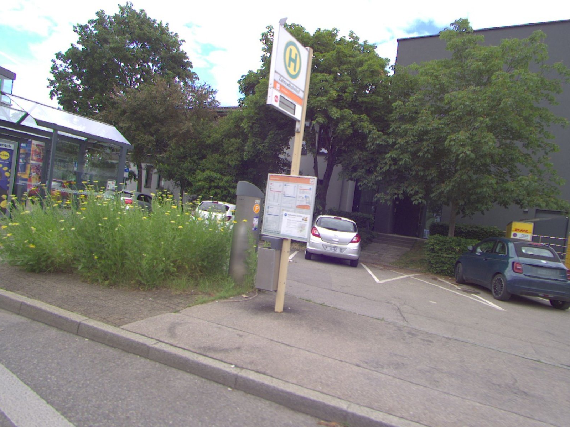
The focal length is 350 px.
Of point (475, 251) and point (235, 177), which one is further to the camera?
point (235, 177)

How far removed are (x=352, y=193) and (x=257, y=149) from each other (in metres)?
8.25

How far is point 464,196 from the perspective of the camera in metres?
11.1

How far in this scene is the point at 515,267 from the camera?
25.8 feet

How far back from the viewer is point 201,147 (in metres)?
19.8

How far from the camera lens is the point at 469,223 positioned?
1755cm

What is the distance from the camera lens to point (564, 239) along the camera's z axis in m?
15.5

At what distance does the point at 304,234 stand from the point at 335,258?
336 inches

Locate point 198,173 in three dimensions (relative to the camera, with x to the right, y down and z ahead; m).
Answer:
(-4.40, -1.95, 18.39)

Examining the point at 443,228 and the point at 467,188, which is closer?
the point at 467,188

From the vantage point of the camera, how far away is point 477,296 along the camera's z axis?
27.5 feet

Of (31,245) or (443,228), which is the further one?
(443,228)

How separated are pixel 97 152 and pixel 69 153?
2.33 metres

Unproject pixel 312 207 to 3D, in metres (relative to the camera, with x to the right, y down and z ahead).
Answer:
(0.36, -0.07, 4.60)

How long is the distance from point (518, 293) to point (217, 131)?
1579cm

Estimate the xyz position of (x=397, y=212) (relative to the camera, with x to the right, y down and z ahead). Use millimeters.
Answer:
(6880, -50, 21081)

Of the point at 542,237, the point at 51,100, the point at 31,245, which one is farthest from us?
the point at 51,100

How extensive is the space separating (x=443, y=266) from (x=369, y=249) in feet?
14.3

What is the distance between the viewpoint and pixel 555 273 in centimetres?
781

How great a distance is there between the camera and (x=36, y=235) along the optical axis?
5.44 m

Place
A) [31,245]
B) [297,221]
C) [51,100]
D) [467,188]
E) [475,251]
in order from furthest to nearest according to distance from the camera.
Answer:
1. [51,100]
2. [467,188]
3. [475,251]
4. [31,245]
5. [297,221]

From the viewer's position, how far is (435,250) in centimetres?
1244

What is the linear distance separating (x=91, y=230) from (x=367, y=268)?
26.3 ft
